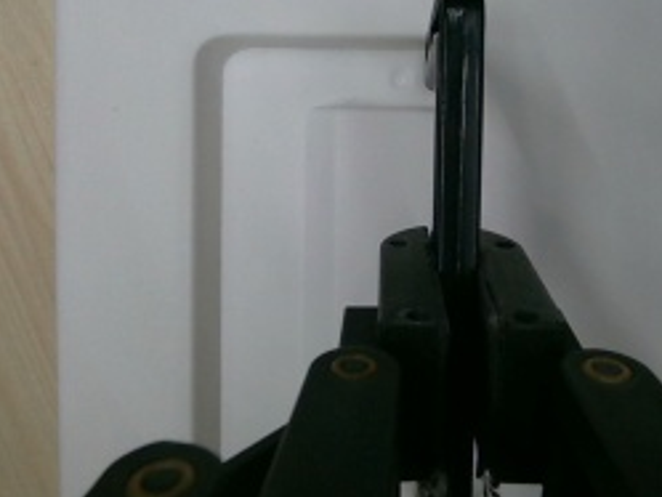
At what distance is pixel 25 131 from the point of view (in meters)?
0.220

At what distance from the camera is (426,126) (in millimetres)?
190

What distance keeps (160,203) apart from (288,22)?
0.259ft

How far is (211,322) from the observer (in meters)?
0.214

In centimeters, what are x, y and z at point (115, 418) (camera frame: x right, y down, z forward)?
(-7.8, 6.2, 22.1)

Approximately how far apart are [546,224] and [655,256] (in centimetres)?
4.0

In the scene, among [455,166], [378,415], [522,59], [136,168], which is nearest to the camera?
[378,415]

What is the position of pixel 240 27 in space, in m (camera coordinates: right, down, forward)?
(-0.031, -0.078, 0.206)

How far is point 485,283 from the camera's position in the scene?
8.6 cm

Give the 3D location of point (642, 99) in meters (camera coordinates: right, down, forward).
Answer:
(0.109, -0.052, 0.190)

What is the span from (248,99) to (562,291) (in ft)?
0.423

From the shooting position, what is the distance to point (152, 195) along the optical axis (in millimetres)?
215

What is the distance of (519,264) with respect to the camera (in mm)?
91

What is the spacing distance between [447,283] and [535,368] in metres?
0.022

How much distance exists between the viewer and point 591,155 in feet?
0.633

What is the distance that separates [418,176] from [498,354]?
124 millimetres

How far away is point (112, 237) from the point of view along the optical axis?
0.218m

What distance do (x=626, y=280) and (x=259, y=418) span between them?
139 millimetres

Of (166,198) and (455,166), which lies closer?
(455,166)

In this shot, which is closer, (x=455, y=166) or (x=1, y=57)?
(x=455, y=166)

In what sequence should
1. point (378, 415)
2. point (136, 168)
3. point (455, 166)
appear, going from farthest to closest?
1. point (136, 168)
2. point (455, 166)
3. point (378, 415)

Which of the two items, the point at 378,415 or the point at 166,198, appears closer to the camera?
the point at 378,415

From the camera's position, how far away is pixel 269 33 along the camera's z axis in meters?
0.204
